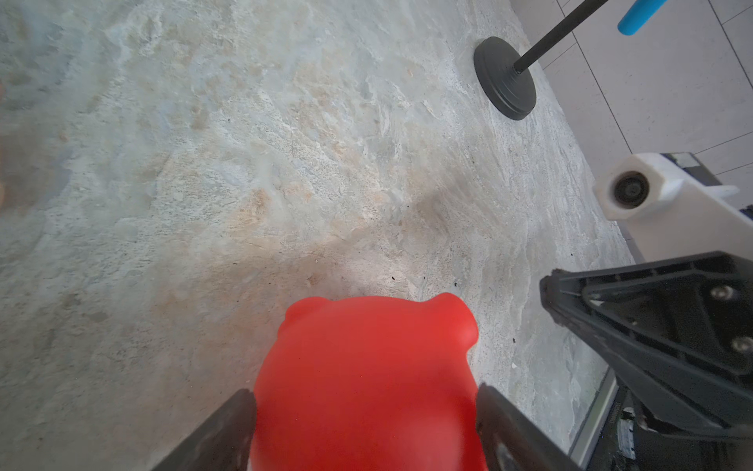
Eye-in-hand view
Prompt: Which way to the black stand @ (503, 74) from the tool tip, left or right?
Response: right

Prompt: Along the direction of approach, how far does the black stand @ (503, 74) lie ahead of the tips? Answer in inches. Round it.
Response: 14

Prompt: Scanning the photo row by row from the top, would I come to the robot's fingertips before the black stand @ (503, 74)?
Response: no

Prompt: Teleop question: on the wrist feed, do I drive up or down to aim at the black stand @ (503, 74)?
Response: up

